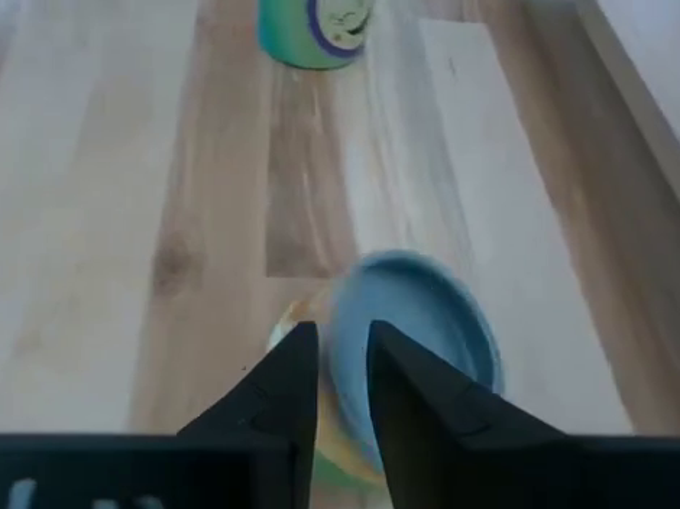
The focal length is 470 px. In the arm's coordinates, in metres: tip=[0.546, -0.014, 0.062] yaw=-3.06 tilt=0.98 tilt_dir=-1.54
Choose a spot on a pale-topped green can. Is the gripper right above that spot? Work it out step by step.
Pale-topped green can: pixel (313, 29)
Spot straight below the gripper: (319, 417)
Error right in the image ≈ -0.004 m
Error up in the image ≈ 0.180 m
Image right, in the arm's axes = (cos(yaw), sin(yaw)) = (cos(-3.06), sin(-3.06)) = (-0.997, -0.082)
Image up, in the arm's axes = (-sin(yaw), cos(yaw)) = (0.082, -0.997)
Move = error right × image right + error up × image up = -0.004 × (-0.997, -0.082) + 0.180 × (0.082, -0.997) = (0.019, -0.179) m
New position = tip + move = (0.546, -0.014) + (0.019, -0.179) = (0.565, -0.193) m
Length of the move = √(0.019² + (-0.179)²) = 0.180 m
Lined up (within 0.02 m)? 0.180 ≥ 0.02, so no
